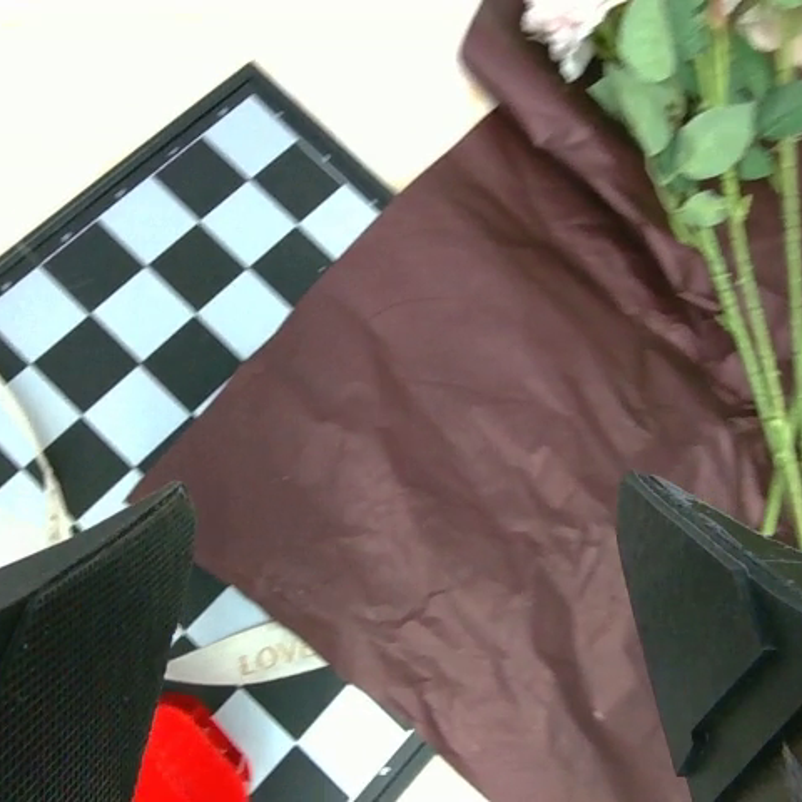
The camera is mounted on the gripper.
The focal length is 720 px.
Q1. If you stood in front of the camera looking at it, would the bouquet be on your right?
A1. No.

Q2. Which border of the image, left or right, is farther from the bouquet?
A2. Left.

